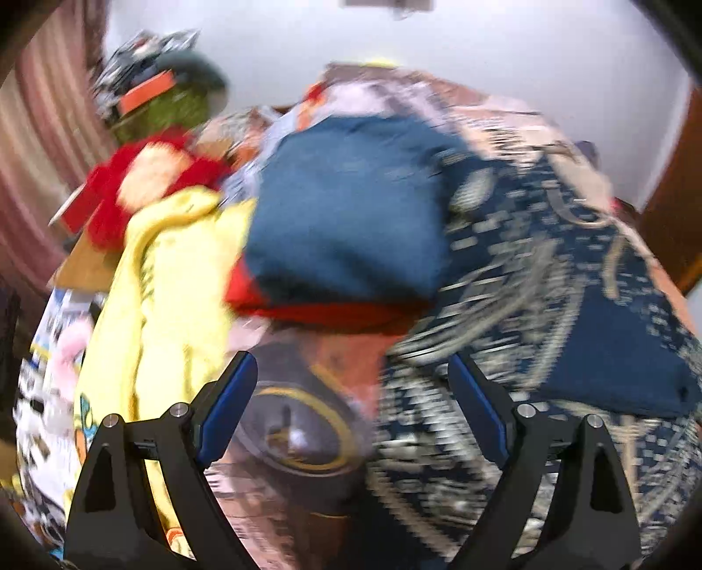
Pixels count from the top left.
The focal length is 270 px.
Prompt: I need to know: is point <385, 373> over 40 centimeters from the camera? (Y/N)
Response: N

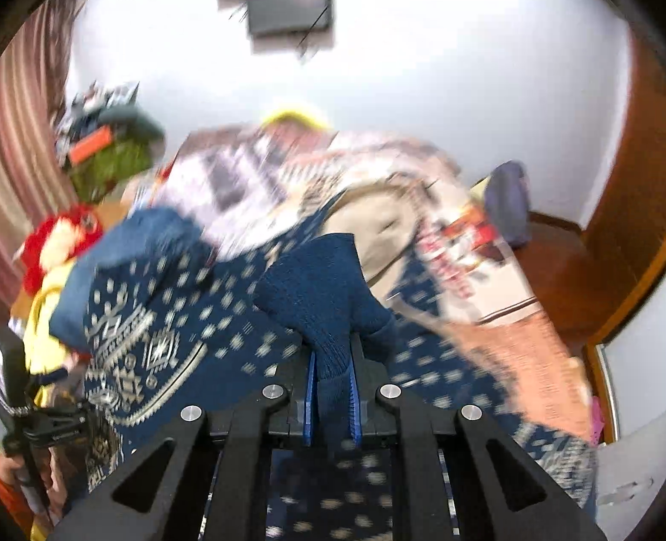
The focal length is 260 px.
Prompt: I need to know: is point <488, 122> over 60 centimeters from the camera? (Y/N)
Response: Y

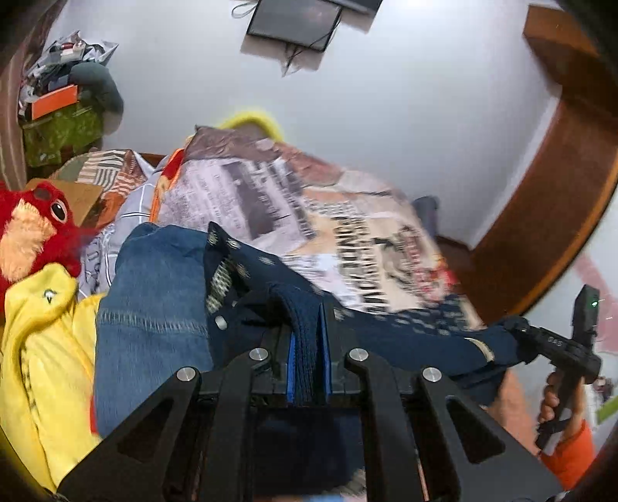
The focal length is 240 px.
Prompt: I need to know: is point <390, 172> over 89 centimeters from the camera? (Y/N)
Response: Y

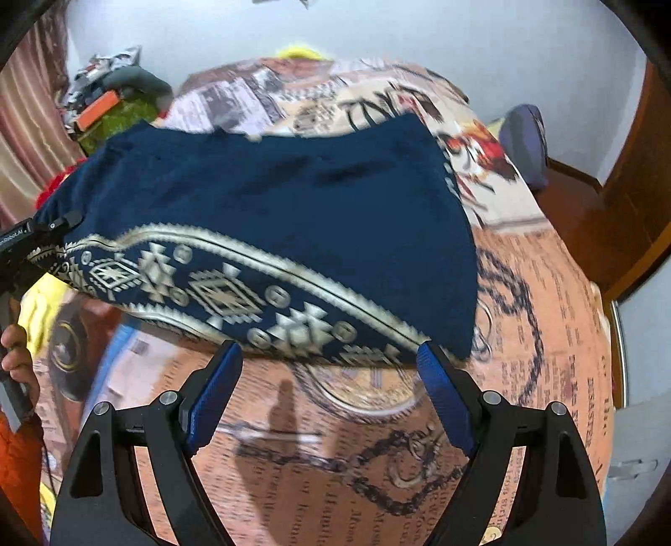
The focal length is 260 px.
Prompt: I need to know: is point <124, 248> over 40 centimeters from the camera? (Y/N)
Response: N

